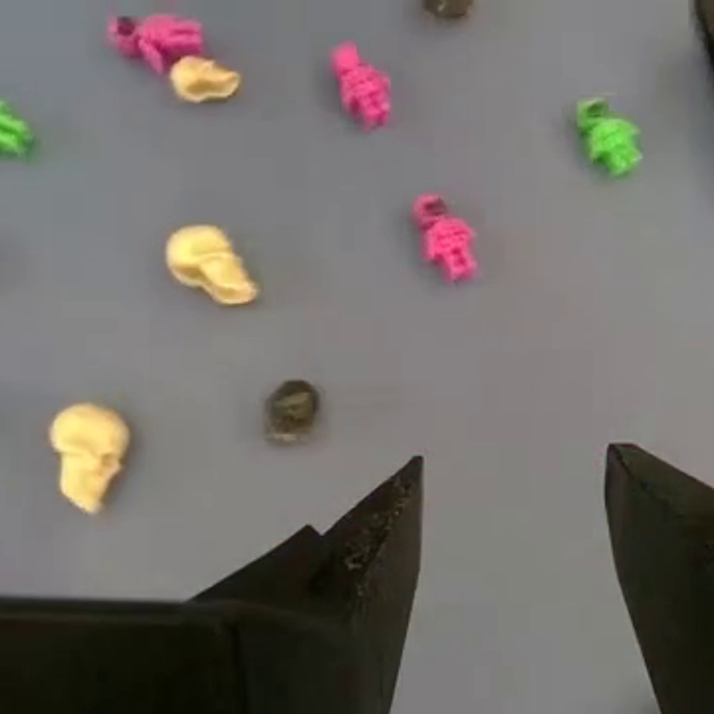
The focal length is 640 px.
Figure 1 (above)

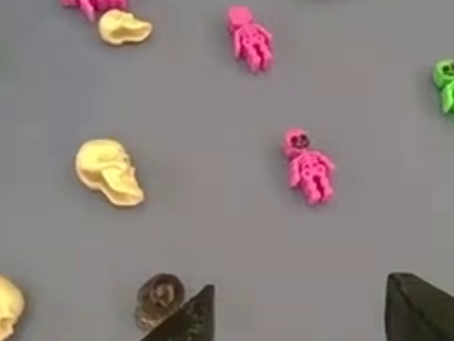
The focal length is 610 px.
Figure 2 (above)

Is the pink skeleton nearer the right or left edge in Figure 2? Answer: right
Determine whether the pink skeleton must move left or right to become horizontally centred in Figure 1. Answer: right
